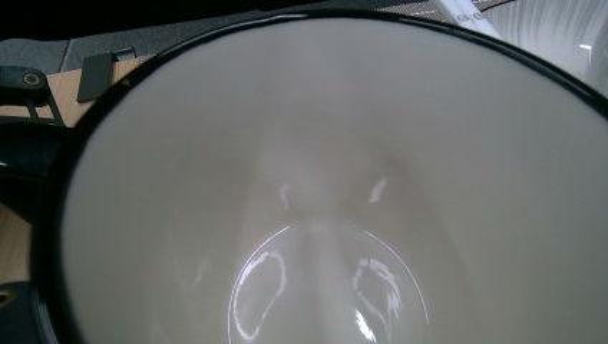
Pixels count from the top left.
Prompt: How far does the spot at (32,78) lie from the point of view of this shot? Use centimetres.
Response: 13.4 centimetres, roughly.

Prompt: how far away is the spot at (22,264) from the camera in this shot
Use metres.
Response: It's about 0.152 metres away.

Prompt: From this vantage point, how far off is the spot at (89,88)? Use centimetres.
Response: Somewhere near 21.0 centimetres.

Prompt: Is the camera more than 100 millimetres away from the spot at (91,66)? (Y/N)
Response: Y

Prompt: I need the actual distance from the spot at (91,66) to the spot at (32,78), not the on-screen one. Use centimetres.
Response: 10.1 centimetres or so.

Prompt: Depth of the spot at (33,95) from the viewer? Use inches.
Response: Roughly 5.2 inches from the viewpoint.

